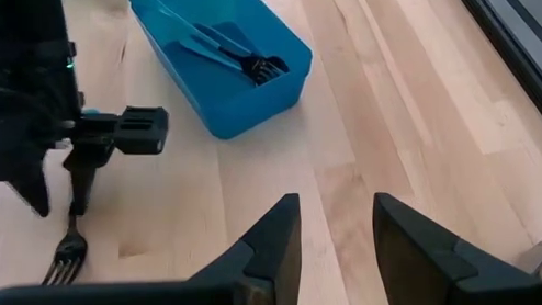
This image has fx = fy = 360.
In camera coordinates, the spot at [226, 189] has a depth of 35.2 centimetres.
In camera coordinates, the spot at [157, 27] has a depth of 42.9 centimetres.
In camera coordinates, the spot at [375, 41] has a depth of 46.2 centimetres.
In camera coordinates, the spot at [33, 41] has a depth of 24.5 centimetres.
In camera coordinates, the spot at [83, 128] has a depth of 29.3 centimetres.
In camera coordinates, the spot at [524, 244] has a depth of 31.6 centimetres.
